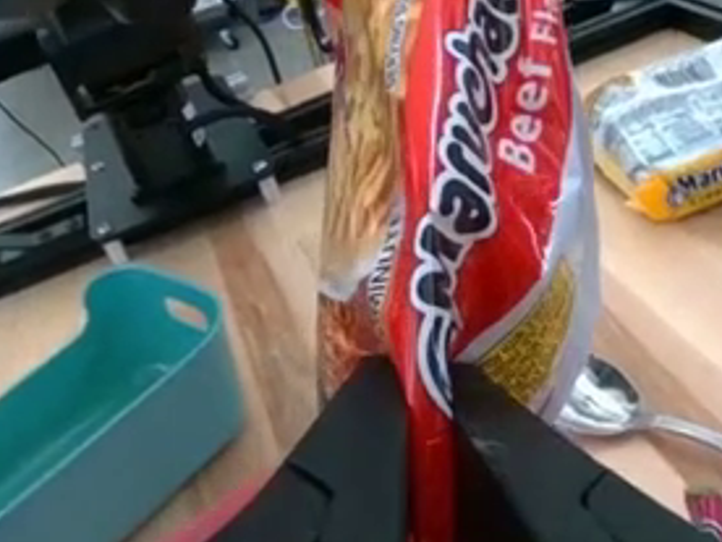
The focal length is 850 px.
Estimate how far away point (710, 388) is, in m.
0.330
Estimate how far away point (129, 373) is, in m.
0.426
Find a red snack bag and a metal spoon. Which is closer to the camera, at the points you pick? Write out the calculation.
Red snack bag: pixel (461, 234), depth ≈ 10.2 cm
Metal spoon: pixel (608, 415), depth ≈ 32.4 cm
Compare the depths: 10.2 < 32.4
Answer: red snack bag
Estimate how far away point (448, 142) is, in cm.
10.4
